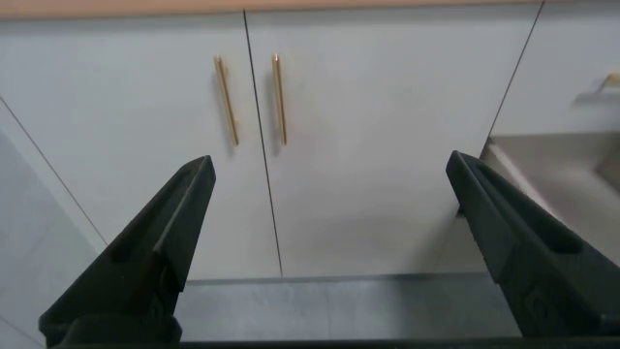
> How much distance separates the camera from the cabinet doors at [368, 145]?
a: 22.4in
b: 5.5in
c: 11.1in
a
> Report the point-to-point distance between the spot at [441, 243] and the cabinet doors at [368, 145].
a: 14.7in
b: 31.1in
a
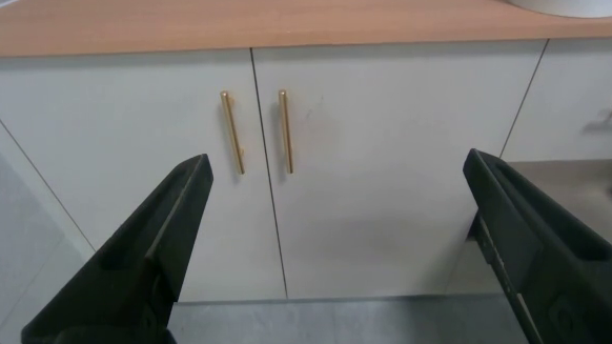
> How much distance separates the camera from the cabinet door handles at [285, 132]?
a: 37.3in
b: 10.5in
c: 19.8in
c
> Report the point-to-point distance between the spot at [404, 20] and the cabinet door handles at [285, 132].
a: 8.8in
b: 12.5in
a
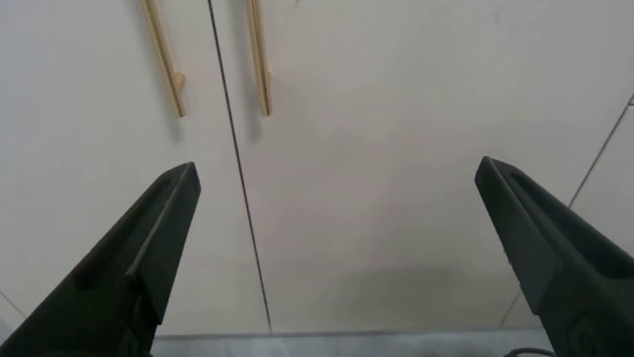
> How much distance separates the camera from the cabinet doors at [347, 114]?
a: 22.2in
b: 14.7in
b
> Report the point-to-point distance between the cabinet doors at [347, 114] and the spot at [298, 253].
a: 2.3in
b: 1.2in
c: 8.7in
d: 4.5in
c
